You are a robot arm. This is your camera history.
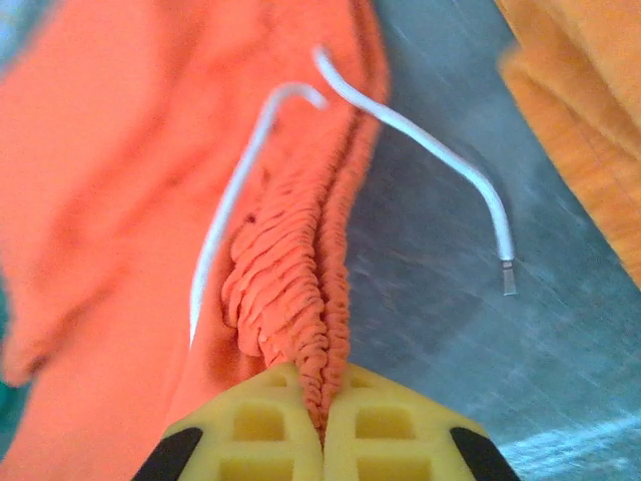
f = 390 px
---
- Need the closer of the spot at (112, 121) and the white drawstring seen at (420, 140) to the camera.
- The white drawstring seen at (420, 140).
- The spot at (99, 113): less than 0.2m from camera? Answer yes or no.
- No.
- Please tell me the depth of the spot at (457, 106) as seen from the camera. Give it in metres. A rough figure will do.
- 0.18m.
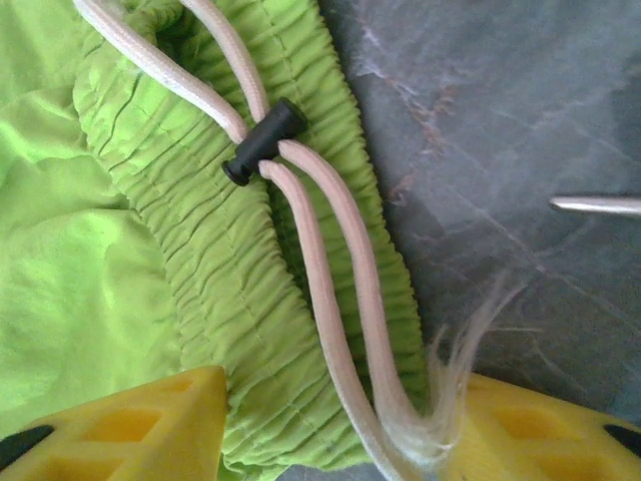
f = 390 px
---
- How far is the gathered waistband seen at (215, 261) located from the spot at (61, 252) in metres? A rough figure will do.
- 0.08m.
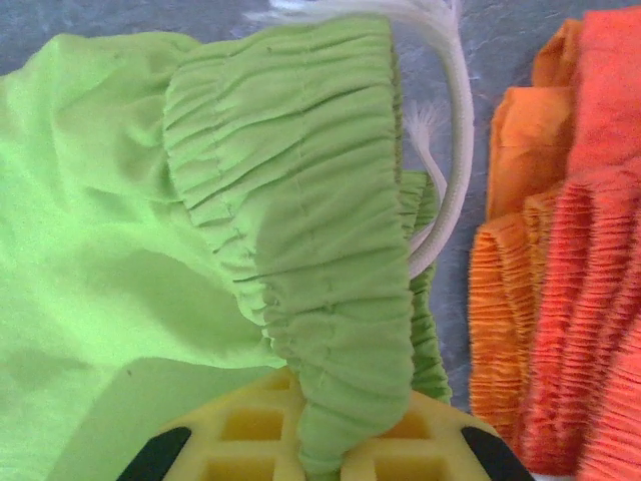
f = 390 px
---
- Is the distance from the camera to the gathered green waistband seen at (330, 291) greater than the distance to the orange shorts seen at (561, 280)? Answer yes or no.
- No.
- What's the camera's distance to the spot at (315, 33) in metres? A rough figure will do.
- 0.07m.
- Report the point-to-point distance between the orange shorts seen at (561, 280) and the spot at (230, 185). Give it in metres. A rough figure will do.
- 0.15m.
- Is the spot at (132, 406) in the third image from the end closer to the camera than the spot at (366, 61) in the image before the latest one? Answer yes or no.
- No.
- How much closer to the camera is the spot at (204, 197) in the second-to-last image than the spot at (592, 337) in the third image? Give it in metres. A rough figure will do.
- 0.05m.
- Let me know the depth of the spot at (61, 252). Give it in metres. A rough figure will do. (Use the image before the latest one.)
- 0.15m.
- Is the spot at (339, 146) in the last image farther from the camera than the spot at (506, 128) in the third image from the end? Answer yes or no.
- No.
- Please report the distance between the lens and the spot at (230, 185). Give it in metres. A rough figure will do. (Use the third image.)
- 0.07m.
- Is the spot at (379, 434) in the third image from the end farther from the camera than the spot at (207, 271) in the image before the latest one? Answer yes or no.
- No.
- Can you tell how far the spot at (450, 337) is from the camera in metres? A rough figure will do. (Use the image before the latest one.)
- 0.09m.
